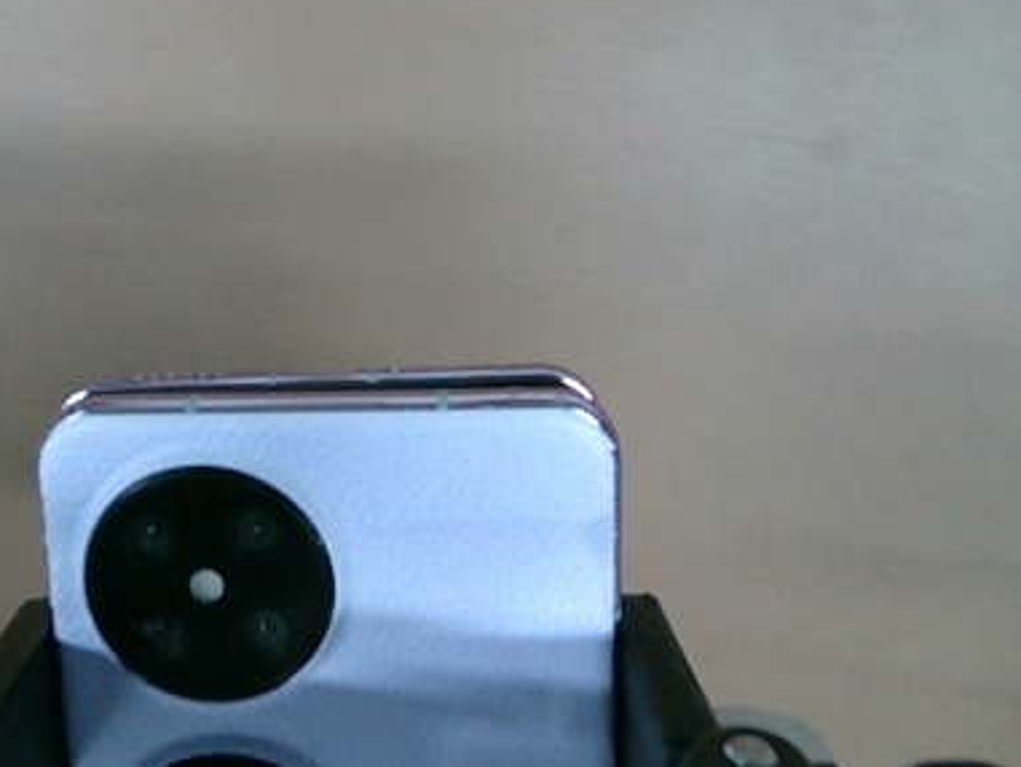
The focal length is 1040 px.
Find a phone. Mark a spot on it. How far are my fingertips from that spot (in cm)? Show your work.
Where the fingertips would meet: pixel (343, 626), depth ≈ 16.4 cm
Phone: pixel (336, 591), depth ≈ 12.8 cm
Forward = object depth - fingertip depth = 12.8 - 16.4 = -3.6 cm
Right of the fingertips ≈ 0.2 cm
Down from the fingertips ≈ -1.7 cm
Total distance = √(forward² + right² + down²) = √((-3.6)² + 0.2² + (-1.7)²) = 4.0 cm
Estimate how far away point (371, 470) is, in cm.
12.6
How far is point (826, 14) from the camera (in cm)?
35.8
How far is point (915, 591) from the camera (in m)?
0.375
